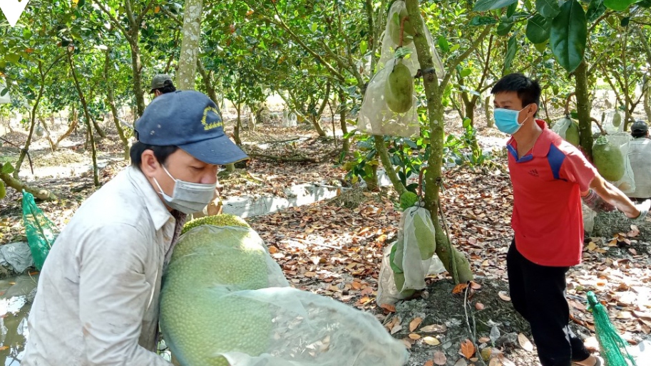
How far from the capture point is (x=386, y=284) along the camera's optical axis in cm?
315

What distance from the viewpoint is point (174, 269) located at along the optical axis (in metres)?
1.29

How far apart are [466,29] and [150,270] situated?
497cm

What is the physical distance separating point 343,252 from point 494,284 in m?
1.82

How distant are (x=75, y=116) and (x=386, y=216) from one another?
1187 cm

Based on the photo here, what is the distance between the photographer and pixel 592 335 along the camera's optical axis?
287 cm

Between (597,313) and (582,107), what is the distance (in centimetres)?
132

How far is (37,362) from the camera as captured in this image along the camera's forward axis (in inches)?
49.0

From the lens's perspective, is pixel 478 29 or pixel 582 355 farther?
pixel 478 29

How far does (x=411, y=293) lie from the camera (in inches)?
119

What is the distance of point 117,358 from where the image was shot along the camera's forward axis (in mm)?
1096

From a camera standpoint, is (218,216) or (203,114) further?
(218,216)

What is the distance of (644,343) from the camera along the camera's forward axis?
9.15 ft

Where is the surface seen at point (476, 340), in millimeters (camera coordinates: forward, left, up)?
(2750, -786, -821)

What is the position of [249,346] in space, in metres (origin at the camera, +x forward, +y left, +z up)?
(1.18, 0.18, -0.37)

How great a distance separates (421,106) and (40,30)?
433 centimetres

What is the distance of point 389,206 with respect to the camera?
6.03 metres

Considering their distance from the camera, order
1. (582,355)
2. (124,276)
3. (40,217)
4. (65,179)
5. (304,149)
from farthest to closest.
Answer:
(304,149)
(65,179)
(40,217)
(582,355)
(124,276)

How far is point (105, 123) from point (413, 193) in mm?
19867

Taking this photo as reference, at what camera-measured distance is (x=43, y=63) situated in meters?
6.93

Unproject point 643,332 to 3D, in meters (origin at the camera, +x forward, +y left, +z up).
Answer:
(2.96, -1.75, -0.83)

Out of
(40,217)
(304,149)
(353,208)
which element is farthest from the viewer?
(304,149)

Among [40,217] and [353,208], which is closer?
[40,217]
